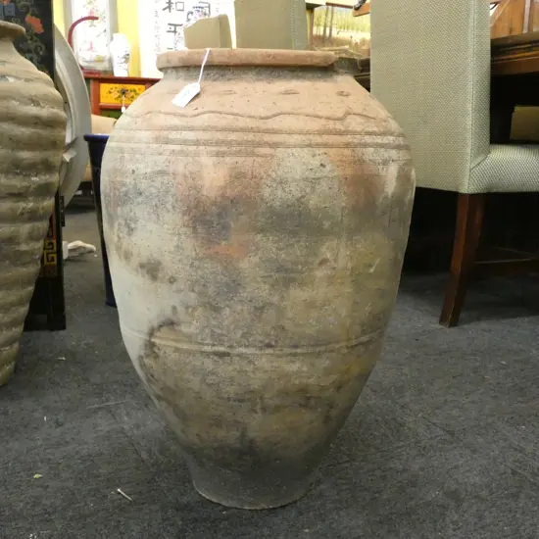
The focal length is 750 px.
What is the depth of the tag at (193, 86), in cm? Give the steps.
Edge pixels: (209, 49), (173, 104)
Real size ≈ 7.5 cm
Size in pixels = √((209 - 173)² + (104 - 49)²) = 66 px
Depth = focal length × real size / size in pixels = 750 × 7.5 / 66 = 85.2 cm
